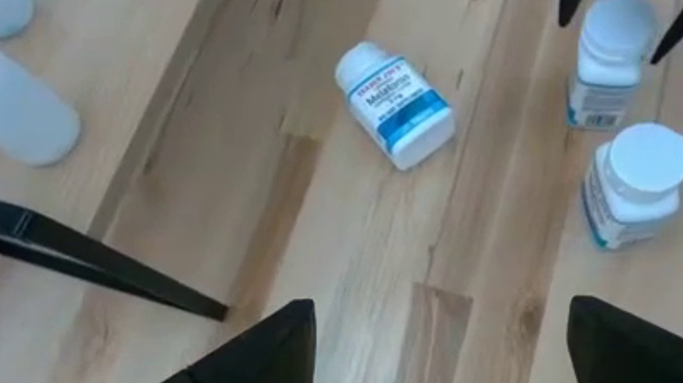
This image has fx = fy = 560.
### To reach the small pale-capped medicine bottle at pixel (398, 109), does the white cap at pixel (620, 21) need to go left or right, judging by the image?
left

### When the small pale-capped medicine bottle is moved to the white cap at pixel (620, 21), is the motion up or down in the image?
up

